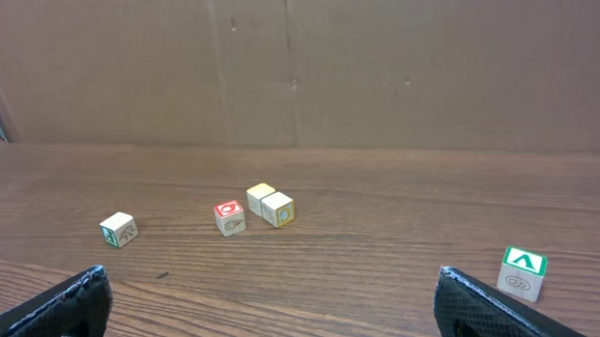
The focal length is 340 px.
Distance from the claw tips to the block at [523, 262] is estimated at 30.4 cm.
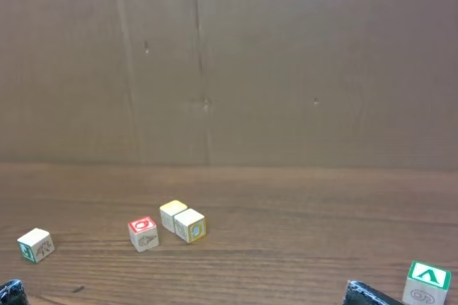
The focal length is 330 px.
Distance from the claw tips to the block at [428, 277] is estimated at 30.4 cm.
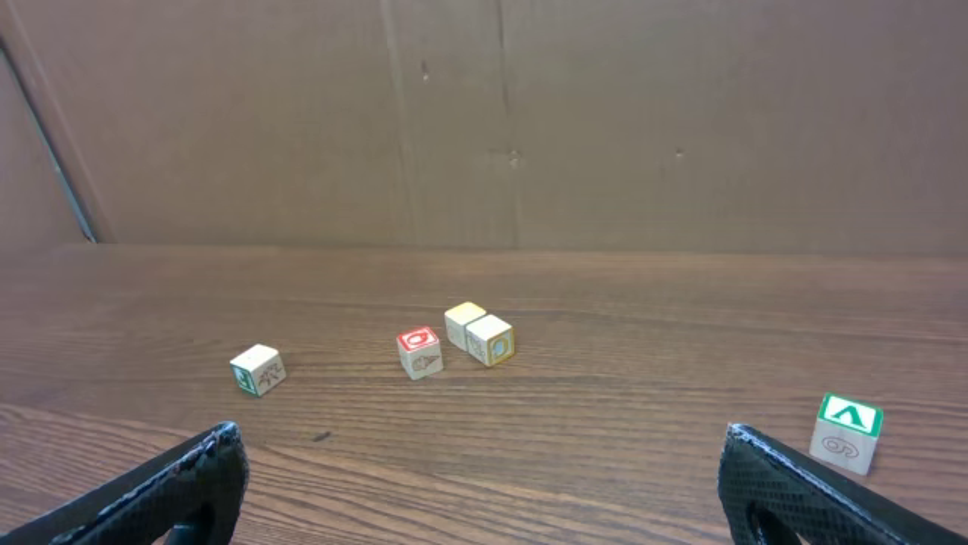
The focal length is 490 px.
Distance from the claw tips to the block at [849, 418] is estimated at 30.3 cm.
